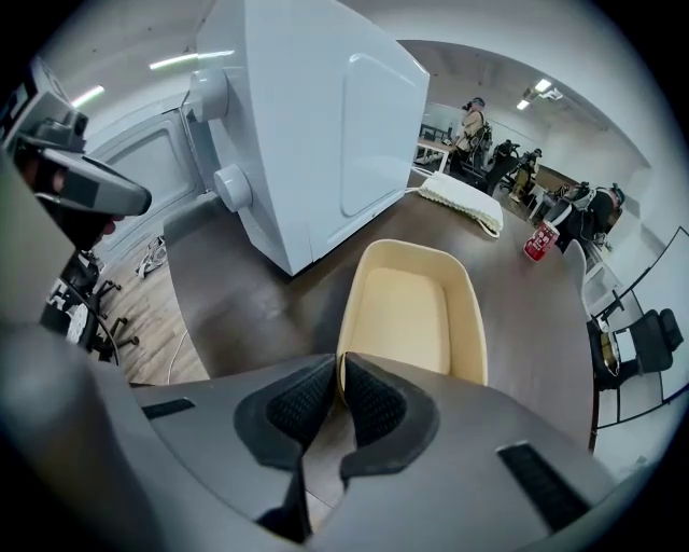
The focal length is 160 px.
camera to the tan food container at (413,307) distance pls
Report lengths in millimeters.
163 millimeters.
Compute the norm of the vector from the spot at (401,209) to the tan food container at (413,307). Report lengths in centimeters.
22.9 centimeters.
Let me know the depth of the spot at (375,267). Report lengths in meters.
0.187 meters.
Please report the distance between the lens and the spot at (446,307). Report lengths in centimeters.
16.3 centimeters.
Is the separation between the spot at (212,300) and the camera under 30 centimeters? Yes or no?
Yes.
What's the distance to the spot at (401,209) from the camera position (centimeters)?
31.2 centimeters.
